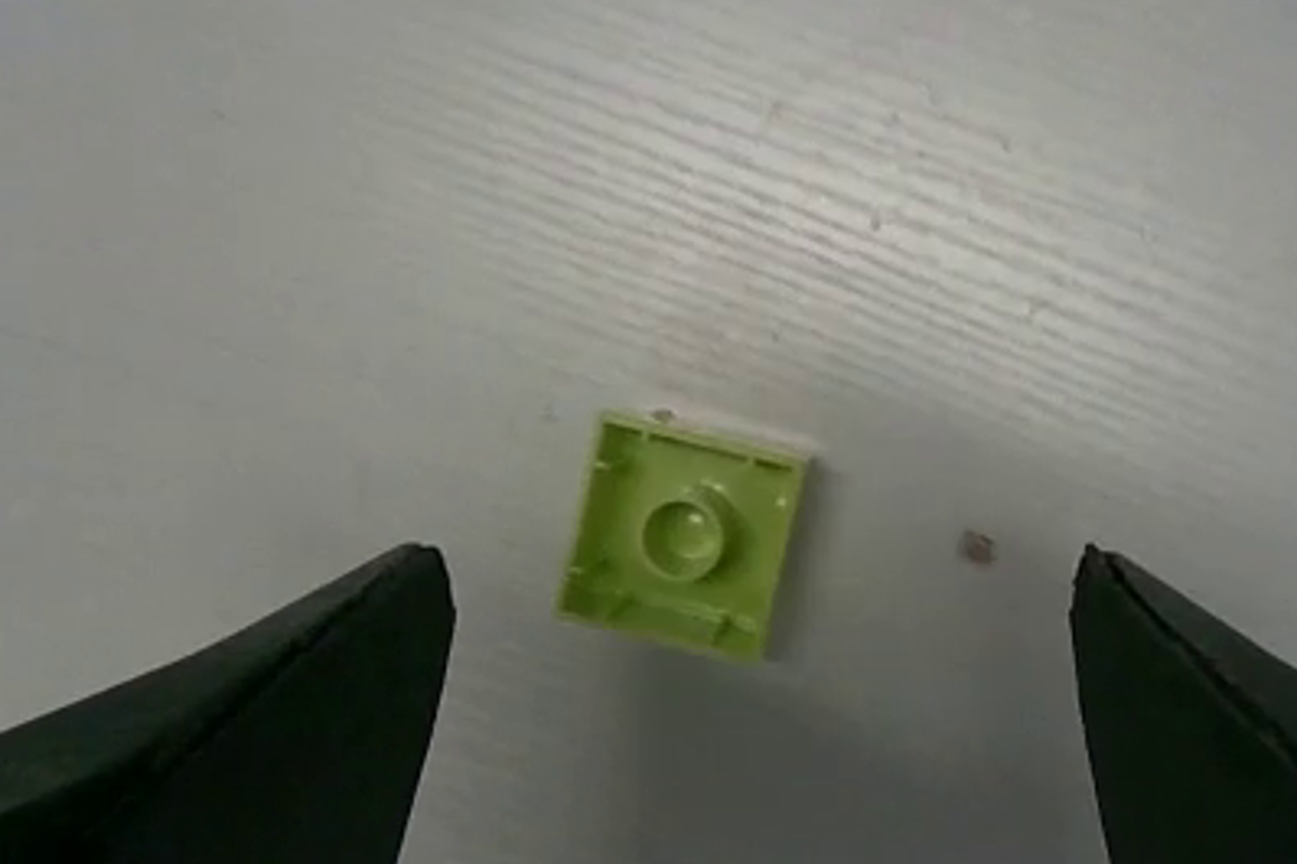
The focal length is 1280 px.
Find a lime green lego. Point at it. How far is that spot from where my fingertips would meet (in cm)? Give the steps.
Where the fingertips would meet: at (758, 583), depth ~ 14.9 cm
Lime green lego: at (692, 510), depth ~ 19.8 cm
Ahead = object depth - fingertip depth = 19.8 - 14.9 = 4.9 cm
Right of the fingertips ~ -1.2 cm
Down from the fingertips ~ -0.6 cm
Total distance = sqrt(ahead**2 + right**2 + down**2) = sqrt(4.9**2 + (-1.2)**2 + (-0.6)**2) = 5.1 cm
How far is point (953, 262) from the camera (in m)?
0.214
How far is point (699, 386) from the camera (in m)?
0.216
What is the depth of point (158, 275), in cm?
22.2
